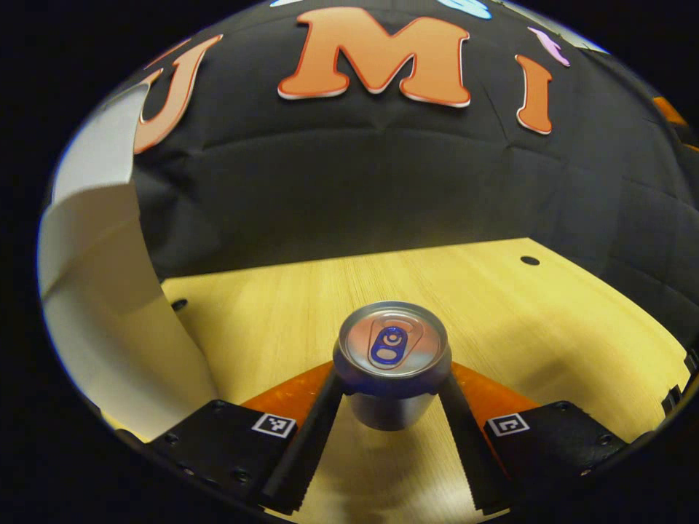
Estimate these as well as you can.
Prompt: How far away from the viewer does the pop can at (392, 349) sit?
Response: Approximately 10.6 cm.

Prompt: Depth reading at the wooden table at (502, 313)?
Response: Approximately 32.0 cm.

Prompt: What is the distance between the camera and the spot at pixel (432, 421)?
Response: Approximately 17.4 cm.

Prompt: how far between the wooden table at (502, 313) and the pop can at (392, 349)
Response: Approximately 32.1 cm.

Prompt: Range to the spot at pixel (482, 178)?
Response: Approximately 47.5 cm.

